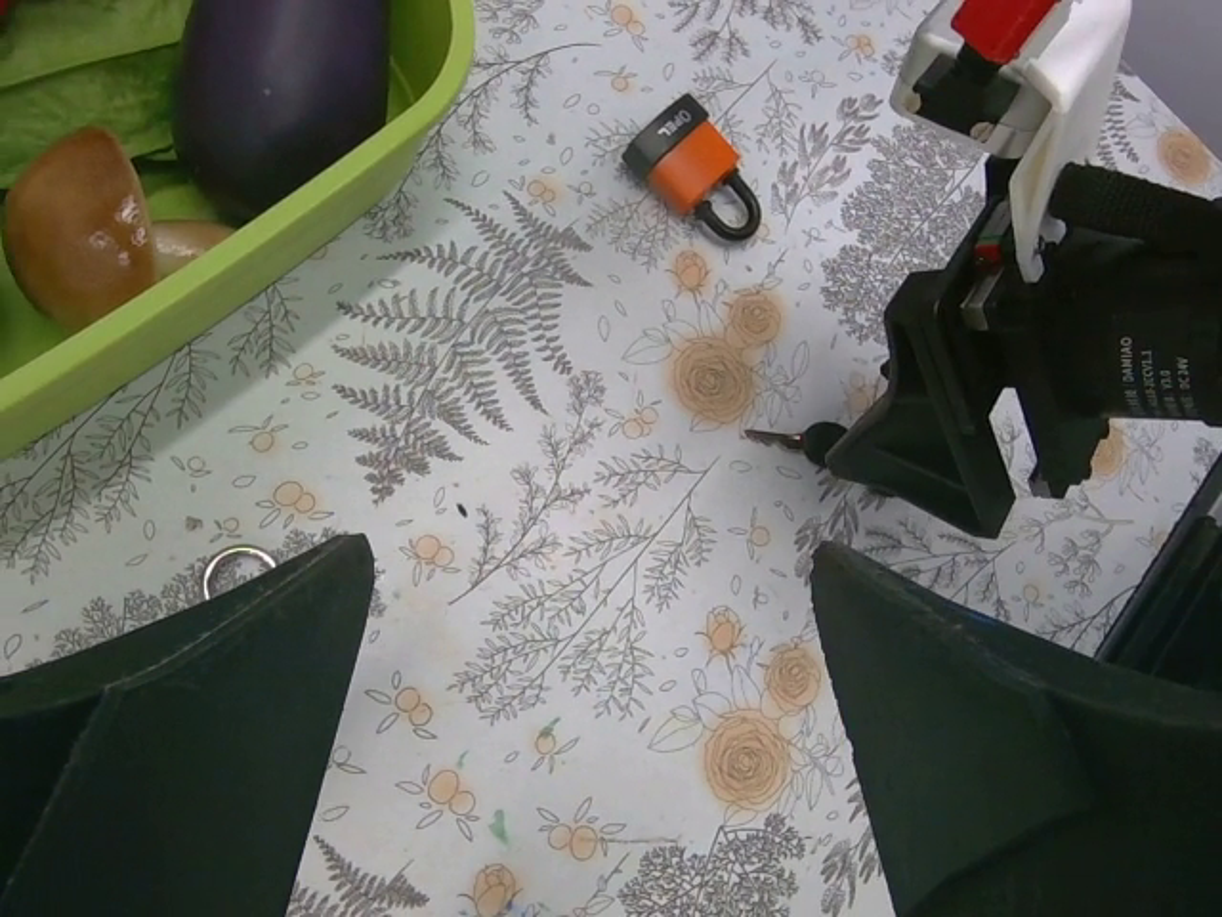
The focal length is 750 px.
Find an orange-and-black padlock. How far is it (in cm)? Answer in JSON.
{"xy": [680, 153], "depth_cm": 35.7}
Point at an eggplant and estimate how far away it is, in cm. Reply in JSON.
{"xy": [281, 86], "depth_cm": 25.9}
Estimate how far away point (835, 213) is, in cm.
39.5
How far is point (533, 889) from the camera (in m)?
0.292
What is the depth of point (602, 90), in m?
0.378
